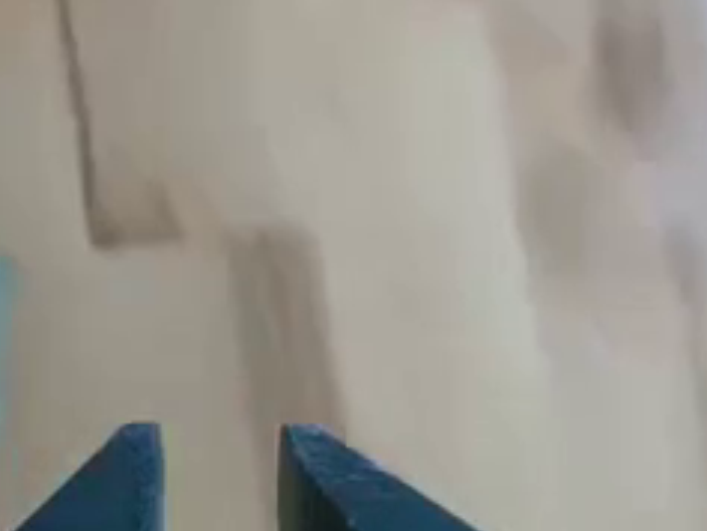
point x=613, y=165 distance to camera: 22.1 centimetres.
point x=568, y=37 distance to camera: 22.0 centimetres.
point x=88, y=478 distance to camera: 8.6 centimetres.
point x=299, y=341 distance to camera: 18.6 centimetres.
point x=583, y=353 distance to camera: 21.2 centimetres.
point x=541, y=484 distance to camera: 20.3 centimetres.
